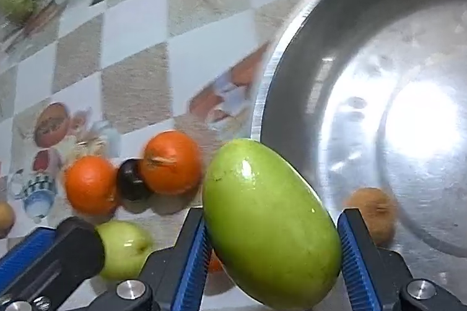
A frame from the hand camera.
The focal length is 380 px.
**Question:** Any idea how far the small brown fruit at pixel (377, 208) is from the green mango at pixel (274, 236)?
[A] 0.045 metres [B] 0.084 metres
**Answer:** [B] 0.084 metres

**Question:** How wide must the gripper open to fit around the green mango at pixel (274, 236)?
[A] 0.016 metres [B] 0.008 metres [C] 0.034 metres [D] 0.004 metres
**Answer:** [C] 0.034 metres

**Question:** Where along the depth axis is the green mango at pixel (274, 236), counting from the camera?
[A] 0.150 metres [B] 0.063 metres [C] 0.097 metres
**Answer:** [C] 0.097 metres

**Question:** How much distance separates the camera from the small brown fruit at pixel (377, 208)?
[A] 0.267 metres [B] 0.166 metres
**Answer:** [B] 0.166 metres

